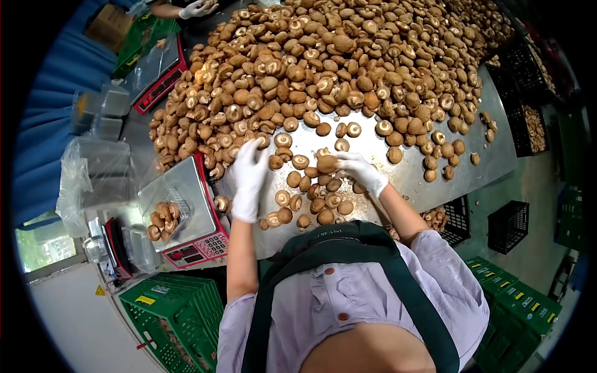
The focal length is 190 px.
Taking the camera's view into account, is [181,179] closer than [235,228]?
No

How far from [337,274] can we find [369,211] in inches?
12.43

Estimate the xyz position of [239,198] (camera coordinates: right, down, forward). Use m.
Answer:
(-0.144, 0.016, 0.398)

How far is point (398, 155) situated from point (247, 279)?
499 millimetres

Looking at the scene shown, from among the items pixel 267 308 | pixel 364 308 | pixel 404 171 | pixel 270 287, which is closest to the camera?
pixel 364 308

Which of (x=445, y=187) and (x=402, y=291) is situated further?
(x=445, y=187)

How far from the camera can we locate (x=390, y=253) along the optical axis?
0.253 m

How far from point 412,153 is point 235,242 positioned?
539 mm

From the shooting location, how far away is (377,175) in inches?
15.67

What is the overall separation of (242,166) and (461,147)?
2.133 feet

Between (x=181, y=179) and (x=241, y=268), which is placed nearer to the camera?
(x=241, y=268)

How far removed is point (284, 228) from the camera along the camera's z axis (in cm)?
53.9

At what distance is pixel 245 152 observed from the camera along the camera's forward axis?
15.86 inches

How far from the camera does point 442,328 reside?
0.432 ft

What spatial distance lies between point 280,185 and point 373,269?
0.364 m

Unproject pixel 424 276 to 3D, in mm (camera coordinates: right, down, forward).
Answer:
(168, 121, 212)

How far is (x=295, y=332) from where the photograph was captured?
18.4cm

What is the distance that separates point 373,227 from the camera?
44.1 cm

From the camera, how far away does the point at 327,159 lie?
407 millimetres

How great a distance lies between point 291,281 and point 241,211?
200 millimetres

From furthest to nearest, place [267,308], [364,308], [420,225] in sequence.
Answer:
[420,225]
[267,308]
[364,308]

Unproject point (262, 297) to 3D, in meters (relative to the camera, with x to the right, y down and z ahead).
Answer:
(-0.066, 0.162, 0.256)

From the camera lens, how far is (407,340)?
0.455ft
